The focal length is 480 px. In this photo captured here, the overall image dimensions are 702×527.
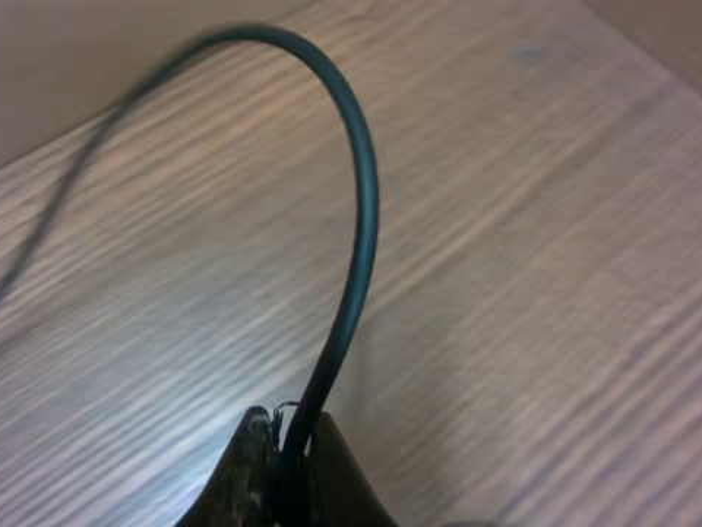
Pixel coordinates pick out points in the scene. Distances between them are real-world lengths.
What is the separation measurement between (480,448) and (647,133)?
19.2 cm

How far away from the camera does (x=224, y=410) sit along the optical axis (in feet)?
0.634

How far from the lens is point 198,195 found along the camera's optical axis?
22.7 centimetres

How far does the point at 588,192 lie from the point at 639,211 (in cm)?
2.6

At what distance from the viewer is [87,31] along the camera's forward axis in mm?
204

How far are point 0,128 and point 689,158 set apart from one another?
1.142ft

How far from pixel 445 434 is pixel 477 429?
0.045ft

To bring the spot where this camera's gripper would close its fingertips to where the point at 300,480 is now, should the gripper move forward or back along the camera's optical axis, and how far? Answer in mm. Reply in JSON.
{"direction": "back", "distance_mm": 22}

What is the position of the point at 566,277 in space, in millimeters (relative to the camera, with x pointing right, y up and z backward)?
(100, -6, -232)

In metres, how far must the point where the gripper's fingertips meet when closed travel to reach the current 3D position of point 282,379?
0.109

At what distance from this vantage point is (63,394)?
0.615 ft

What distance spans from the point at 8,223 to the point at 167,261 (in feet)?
0.267

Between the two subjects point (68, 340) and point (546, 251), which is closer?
point (68, 340)

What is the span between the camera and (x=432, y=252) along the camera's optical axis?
230mm

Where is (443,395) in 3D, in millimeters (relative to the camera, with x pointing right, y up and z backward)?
(39, -56, -206)

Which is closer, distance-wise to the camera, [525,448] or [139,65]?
[525,448]

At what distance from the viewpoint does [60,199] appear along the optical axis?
0.219 m

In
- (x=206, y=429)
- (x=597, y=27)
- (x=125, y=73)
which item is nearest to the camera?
(x=206, y=429)

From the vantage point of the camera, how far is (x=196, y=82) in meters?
0.252

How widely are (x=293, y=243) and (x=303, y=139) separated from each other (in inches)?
2.33

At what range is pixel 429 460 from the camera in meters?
0.196

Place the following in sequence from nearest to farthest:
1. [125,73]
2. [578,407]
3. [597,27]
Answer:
1. [578,407]
2. [125,73]
3. [597,27]

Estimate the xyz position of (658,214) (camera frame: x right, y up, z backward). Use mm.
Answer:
(152, 24, -250)

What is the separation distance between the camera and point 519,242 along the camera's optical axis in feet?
0.776

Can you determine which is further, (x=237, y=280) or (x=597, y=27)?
(x=597, y=27)

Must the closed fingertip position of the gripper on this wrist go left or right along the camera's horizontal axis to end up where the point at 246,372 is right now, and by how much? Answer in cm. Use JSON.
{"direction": "left", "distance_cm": 3.5}

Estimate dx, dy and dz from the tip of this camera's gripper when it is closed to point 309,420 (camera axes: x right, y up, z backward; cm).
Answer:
(0.2, 0.6, 1.0)
